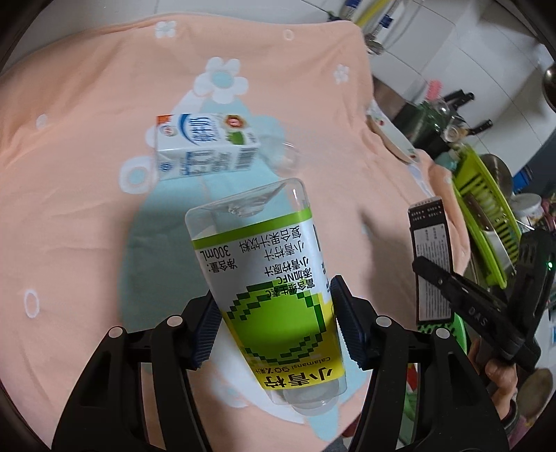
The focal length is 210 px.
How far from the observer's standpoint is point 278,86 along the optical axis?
34.9cm

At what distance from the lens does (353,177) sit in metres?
0.320

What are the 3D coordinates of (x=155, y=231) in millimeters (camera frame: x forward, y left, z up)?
(166, 110, -6)

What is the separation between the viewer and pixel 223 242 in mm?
81

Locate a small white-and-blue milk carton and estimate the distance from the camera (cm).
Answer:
[205,146], 18.6 cm

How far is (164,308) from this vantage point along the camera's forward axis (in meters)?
0.139

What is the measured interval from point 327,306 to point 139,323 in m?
0.137

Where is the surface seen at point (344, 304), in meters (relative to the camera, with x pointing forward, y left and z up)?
(0.089, -0.029, -0.036)

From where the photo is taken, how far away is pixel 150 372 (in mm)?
107

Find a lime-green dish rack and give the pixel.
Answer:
(488,259)

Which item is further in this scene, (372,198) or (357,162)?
(357,162)

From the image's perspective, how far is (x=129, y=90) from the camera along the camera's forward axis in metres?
0.202

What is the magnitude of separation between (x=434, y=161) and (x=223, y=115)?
0.649 meters

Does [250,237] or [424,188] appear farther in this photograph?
[424,188]

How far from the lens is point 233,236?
80mm

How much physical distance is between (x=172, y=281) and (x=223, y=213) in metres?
0.108

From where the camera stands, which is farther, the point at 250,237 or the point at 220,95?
the point at 220,95

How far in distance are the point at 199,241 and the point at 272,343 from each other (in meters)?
0.055

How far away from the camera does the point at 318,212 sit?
25.1 cm
